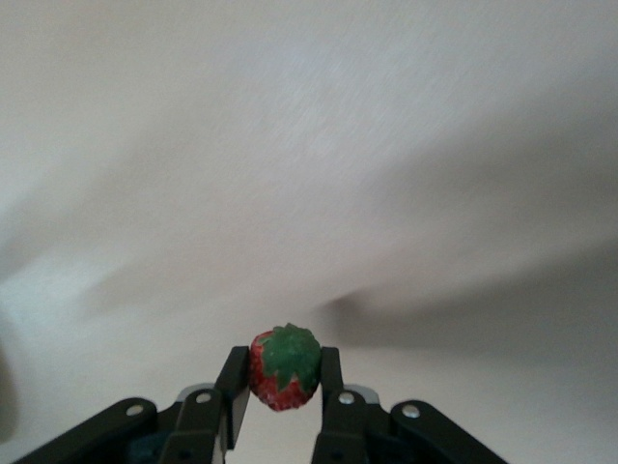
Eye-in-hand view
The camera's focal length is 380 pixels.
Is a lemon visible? no
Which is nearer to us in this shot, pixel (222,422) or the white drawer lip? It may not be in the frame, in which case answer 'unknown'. unknown
